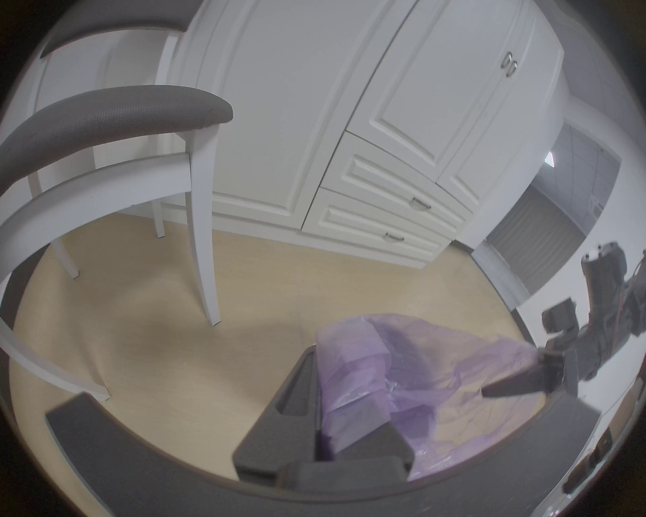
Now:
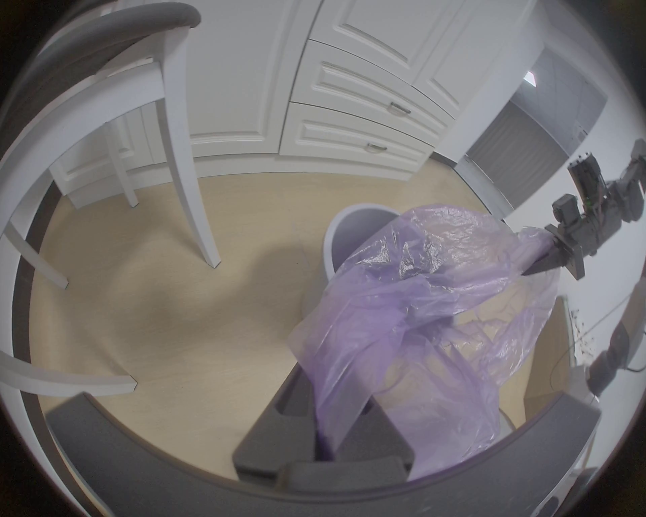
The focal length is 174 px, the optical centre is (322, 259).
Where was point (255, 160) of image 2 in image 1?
[279, 230]
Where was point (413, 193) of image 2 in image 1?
[424, 282]
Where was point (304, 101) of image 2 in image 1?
[333, 188]
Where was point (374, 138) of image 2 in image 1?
[393, 228]
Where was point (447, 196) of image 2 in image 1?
[459, 285]
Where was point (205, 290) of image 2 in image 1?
[198, 343]
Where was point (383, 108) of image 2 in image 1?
[405, 202]
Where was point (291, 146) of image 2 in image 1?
[313, 225]
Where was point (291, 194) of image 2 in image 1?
[304, 270]
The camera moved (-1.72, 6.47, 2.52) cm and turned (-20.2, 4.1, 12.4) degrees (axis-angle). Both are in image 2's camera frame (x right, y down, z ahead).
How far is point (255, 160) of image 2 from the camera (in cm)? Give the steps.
In image 1: (279, 230)
Lens distortion: too large to triangulate
Estimated depth ≈ 52.3 cm
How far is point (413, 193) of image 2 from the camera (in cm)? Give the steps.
In image 1: (424, 282)
Lens distortion: too large to triangulate
Estimated depth ≈ 89.1 cm
